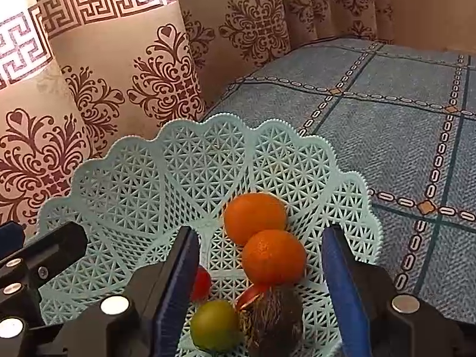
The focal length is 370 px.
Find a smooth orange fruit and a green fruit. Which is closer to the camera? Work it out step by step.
Smooth orange fruit: pixel (251, 212), depth ≈ 23.1 cm
Green fruit: pixel (215, 330), depth ≈ 17.6 cm
Compare the depths: 17.6 < 23.1
Closer: green fruit
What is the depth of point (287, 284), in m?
0.201
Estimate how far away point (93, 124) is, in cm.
41.7
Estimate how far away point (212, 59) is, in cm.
56.0
